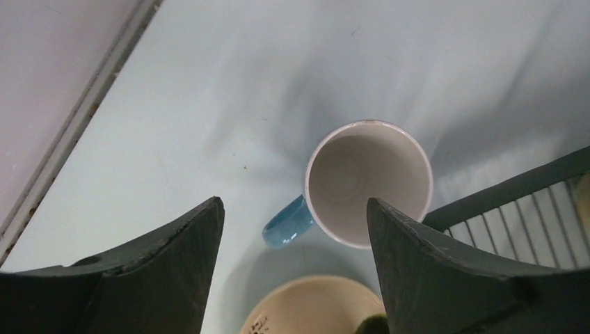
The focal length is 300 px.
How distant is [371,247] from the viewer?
139mm

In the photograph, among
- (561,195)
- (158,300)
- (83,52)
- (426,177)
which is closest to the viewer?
(158,300)

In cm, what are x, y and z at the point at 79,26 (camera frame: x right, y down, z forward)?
(-18.2, -11.8, 24.7)

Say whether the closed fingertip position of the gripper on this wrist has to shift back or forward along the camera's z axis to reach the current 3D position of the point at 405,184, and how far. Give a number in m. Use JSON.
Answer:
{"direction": "forward", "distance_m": 0.058}

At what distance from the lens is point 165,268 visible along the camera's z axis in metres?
0.085

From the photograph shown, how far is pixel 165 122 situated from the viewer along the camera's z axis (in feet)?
0.910

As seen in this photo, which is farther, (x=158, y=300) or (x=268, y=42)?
(x=268, y=42)

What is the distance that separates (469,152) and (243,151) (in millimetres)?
223

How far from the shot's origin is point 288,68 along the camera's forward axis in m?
0.282

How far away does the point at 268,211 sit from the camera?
28.6 cm

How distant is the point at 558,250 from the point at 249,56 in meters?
0.353

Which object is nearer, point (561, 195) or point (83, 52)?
point (83, 52)

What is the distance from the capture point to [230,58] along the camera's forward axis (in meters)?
0.279

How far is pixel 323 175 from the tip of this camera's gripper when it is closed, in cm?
13.6

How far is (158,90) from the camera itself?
275 mm

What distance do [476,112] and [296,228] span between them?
22.1cm

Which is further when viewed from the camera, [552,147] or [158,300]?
[552,147]

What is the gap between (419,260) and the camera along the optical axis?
0.085 meters

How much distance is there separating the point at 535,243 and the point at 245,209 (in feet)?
0.927

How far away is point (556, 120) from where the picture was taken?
0.994ft

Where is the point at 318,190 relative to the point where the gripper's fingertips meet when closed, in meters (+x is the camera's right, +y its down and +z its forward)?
(0.022, 0.003, 0.131)

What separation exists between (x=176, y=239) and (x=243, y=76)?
0.216 meters

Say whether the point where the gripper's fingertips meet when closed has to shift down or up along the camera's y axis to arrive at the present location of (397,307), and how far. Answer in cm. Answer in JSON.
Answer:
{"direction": "down", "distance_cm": 3.2}

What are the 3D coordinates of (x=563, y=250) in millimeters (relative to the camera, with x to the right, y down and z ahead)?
(260, 81, 290)

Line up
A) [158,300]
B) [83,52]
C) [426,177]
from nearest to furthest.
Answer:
1. [158,300]
2. [426,177]
3. [83,52]

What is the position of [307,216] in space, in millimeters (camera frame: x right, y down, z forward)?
(7, 35, 213)

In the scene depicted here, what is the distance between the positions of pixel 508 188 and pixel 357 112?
0.477 ft
